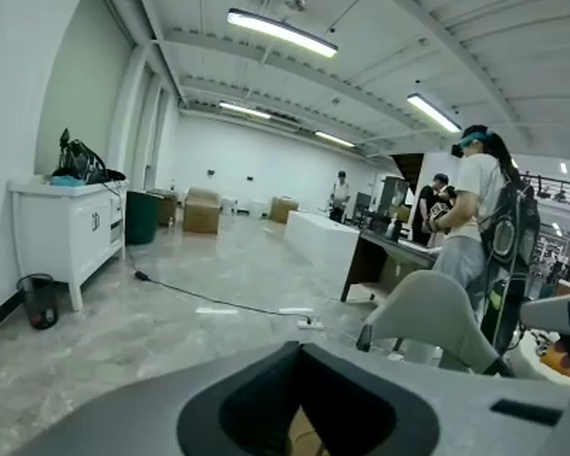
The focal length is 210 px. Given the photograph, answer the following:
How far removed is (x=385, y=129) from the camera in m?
4.530

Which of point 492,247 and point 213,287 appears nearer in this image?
point 492,247

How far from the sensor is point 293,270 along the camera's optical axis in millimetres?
2639

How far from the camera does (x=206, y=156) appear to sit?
15.655ft

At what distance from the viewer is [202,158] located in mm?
4767

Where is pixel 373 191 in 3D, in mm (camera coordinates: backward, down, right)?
(-5321, -988, 2285)

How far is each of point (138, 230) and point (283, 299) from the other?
187.3cm

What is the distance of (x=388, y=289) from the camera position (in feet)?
6.258

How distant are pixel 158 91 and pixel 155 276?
330.8 cm

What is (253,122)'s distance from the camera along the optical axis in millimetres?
4694

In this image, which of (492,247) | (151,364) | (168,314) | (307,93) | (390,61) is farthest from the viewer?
(307,93)

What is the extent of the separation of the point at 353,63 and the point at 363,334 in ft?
11.047

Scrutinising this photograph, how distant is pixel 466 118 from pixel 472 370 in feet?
13.525

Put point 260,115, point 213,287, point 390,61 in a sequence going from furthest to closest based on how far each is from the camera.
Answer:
point 260,115, point 390,61, point 213,287

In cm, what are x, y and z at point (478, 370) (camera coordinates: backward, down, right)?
(-48.1, 48.0, 65.4)

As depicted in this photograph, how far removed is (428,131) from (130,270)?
520.5cm

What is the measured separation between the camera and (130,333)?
1.064 meters

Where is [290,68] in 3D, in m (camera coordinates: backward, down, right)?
(-2.816, -2.367, 0.056)

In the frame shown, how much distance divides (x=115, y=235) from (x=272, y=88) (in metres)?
3.861

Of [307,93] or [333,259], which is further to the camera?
[307,93]

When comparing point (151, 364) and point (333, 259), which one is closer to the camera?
point (151, 364)

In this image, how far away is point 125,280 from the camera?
158.4cm

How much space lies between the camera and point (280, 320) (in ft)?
5.129
